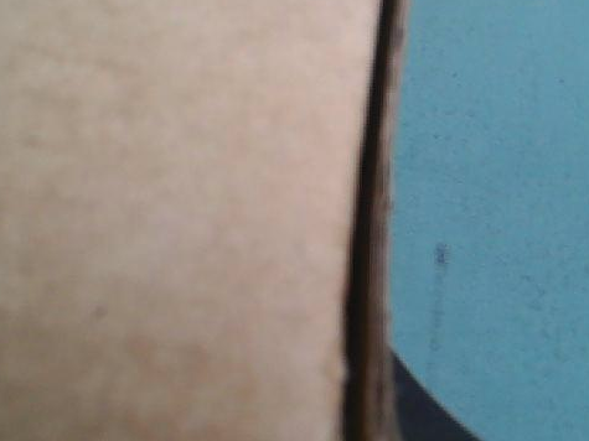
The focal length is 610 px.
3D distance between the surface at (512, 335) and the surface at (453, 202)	6 centimetres.
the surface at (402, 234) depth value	27 centimetres.
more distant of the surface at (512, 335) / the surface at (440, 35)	The surface at (440, 35).
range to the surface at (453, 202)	28 centimetres.
